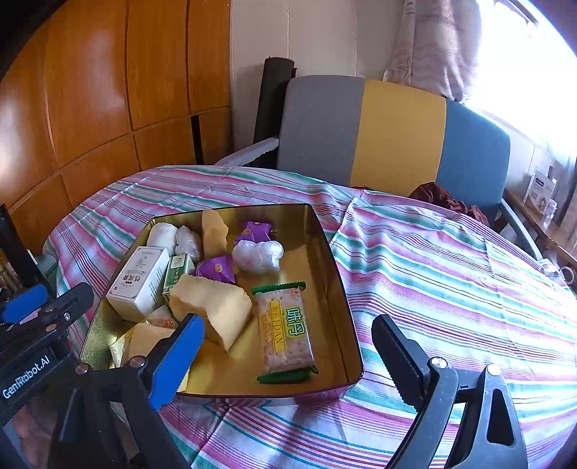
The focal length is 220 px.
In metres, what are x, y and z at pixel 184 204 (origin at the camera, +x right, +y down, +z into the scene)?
(-0.235, -0.109, 0.462)

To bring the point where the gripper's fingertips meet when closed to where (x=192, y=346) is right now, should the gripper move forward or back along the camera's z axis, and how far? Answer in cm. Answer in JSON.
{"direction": "back", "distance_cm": 3.5}

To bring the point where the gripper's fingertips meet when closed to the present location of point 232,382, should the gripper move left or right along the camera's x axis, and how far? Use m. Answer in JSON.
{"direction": "left", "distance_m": 0.056}

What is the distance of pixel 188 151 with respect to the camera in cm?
106.6

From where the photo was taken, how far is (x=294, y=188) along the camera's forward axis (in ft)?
1.657

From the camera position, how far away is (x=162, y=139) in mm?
875

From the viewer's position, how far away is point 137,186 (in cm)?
58.1

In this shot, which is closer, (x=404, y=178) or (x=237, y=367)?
(x=237, y=367)

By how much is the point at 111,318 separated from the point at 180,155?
1.088 m

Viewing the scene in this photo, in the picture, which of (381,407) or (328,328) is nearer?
(381,407)

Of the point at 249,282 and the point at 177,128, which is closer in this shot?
the point at 249,282

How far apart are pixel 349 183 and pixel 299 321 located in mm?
866

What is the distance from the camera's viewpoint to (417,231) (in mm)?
374

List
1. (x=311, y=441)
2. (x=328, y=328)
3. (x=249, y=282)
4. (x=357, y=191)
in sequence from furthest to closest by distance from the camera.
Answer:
1. (x=357, y=191)
2. (x=249, y=282)
3. (x=328, y=328)
4. (x=311, y=441)

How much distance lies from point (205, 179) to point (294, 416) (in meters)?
0.586

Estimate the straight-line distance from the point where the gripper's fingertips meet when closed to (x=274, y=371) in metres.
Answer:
0.088

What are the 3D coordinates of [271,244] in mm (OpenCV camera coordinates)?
(-20, -9, 270)

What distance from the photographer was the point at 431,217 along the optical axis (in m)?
0.394

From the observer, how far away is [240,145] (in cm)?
140.0

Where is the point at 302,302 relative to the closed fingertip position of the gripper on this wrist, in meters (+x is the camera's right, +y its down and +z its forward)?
(0.015, 0.017, 0.102)

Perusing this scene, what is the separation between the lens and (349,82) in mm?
747

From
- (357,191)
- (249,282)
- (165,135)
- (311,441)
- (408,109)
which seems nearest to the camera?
(311,441)

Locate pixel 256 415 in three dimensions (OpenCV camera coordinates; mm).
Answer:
(-28, 150, 162)

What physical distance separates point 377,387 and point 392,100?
3.305 ft

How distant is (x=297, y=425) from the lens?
15.7 cm

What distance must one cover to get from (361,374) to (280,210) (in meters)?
0.266

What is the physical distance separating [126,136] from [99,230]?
61.0cm
